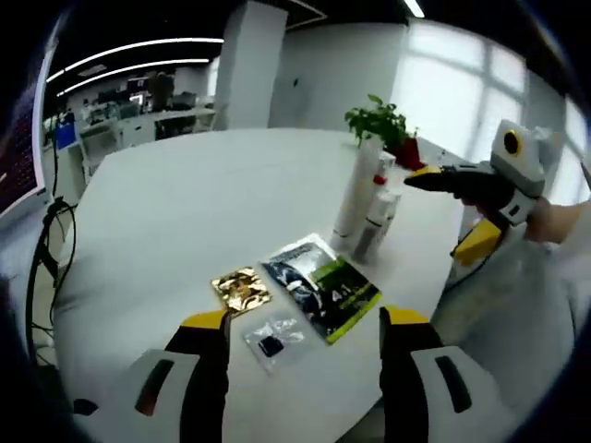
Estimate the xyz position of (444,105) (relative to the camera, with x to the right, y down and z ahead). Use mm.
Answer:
(1700, -1346, 1524)

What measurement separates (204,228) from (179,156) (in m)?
0.45

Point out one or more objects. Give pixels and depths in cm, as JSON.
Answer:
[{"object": "potted plant", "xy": [383, 125], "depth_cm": 87.6}, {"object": "smaller white bottle", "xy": [379, 226], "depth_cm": 26.7}, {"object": "white worktop", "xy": [185, 212], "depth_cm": 34.6}]

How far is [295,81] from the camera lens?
112.48 inches

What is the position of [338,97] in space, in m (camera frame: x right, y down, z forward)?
(0.576, -1.835, 2.475)

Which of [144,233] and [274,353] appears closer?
[274,353]

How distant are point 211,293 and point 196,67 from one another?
6.18 metres

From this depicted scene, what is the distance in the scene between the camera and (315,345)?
0.630ft

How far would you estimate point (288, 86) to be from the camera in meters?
2.98

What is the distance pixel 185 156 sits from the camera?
0.60 meters

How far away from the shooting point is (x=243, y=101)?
2445 mm

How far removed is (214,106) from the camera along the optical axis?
2593 millimetres

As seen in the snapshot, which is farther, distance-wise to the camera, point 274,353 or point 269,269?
point 269,269

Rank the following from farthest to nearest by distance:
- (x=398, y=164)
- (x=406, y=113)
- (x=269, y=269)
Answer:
(x=406, y=113) > (x=398, y=164) > (x=269, y=269)

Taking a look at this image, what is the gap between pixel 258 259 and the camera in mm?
288

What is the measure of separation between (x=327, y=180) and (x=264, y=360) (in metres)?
0.51

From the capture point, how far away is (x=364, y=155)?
23.5 centimetres

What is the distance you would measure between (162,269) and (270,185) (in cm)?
33.4
